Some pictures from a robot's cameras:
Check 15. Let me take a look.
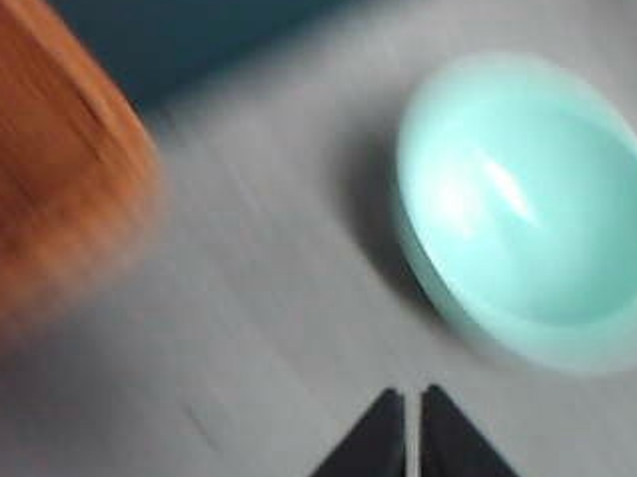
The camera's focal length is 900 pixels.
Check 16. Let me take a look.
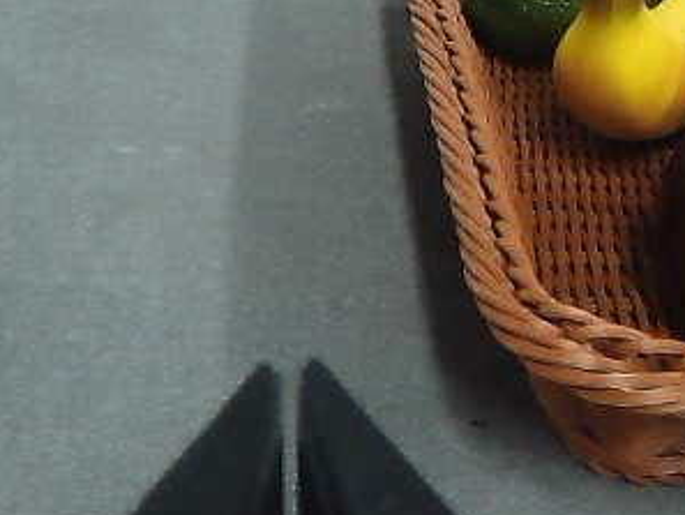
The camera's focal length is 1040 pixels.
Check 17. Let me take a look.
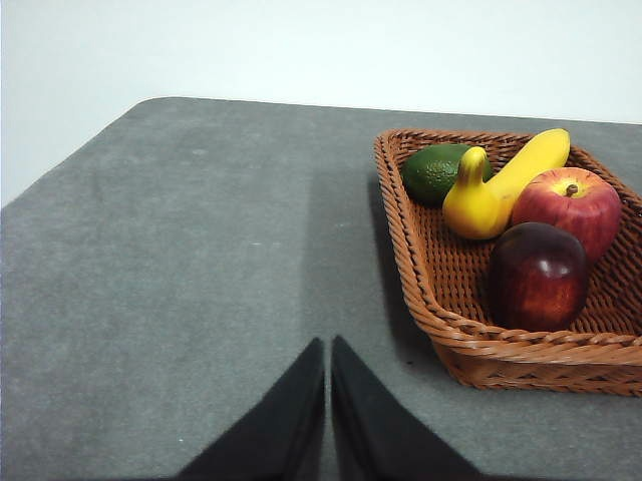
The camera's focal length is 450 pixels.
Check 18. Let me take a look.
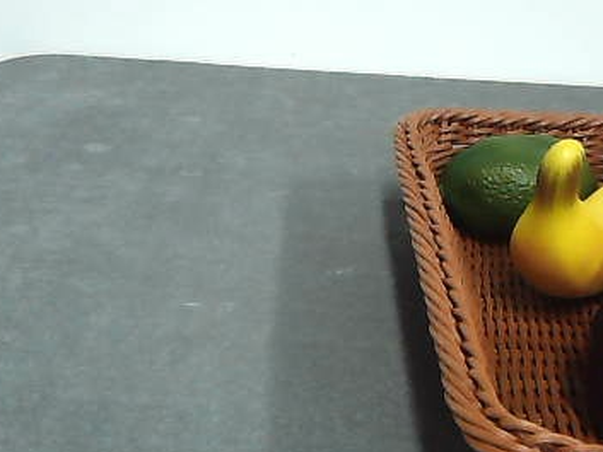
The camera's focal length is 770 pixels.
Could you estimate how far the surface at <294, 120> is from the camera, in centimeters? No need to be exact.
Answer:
61
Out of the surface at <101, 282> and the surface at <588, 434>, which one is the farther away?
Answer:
surface at <101, 282>
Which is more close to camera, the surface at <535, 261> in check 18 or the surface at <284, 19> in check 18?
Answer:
surface at <535, 261> in check 18
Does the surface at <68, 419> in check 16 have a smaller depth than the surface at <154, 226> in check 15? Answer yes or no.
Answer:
yes
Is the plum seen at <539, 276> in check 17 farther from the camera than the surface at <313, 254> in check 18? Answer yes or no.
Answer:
no
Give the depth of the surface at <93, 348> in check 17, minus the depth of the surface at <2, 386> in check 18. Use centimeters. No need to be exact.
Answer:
-4
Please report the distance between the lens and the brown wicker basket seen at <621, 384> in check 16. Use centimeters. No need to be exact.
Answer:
22
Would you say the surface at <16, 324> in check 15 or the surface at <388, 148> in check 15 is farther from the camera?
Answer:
surface at <388, 148> in check 15
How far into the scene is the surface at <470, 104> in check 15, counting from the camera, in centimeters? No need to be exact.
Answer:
40
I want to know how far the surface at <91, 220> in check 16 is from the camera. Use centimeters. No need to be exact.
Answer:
33
